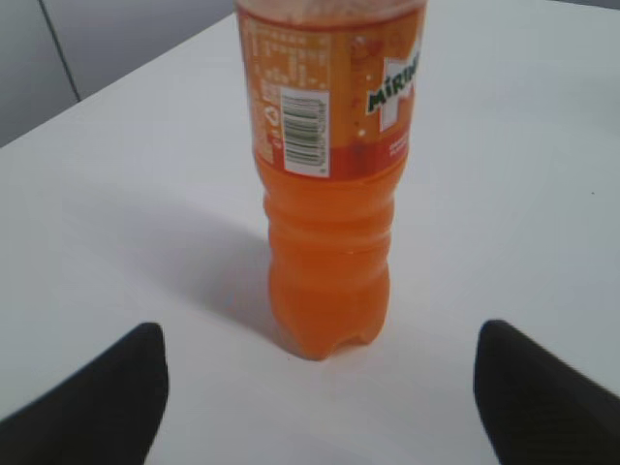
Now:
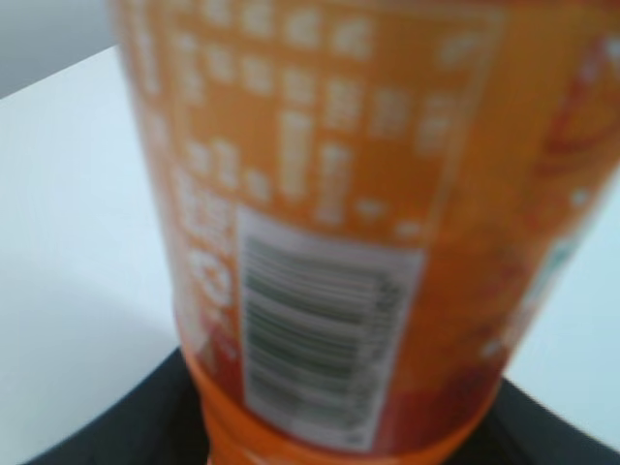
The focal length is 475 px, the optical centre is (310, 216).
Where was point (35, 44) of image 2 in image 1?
[122, 39]
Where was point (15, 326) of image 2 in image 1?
[142, 222]
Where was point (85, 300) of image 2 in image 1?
[183, 208]
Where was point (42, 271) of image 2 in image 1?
[153, 192]
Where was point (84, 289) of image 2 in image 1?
[182, 202]
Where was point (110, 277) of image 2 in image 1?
[197, 195]
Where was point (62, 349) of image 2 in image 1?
[173, 234]
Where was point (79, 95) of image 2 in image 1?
[161, 77]
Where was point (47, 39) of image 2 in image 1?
[130, 35]
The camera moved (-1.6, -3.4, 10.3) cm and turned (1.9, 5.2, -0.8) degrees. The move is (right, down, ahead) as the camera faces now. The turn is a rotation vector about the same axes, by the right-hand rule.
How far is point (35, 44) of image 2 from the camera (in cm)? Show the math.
Same point in image 1: (122, 39)
Lens distortion: small
With the camera's turn undone = (122, 39) rotated by (-1.9, -5.2, 0.8) degrees = (75, 47)
Disparity in x = 75 - 35 = 40 px
Pixels from centre = 75 - 310 = -235 px
Depth = (focal length * move right - pixels from centre * move ahead) / disparity = (475 * (-1.6) - (-235) * 10.3) / 40 = (-760 - (-2420.5)) / 40 = 1660.5 / 40 = 41.5 cm
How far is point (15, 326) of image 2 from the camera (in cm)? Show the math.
Same point in image 1: (142, 222)
Lens distortion: small
With the camera's turn undone = (142, 222) rotated by (-1.9, -5.2, 0.8) degrees = (91, 236)
Disparity in y = 236 - 326 = -90 px
Pixels from centre = 236 - 216 = 20 px
Depth = (focal length * move down - pixels from centre * move ahead) / disparity = (475 * (-3.4) - 20 * 10.3) / (-90) = (-1615 - 206) / (-90) = -1821 / (-90) = 20.2 cm
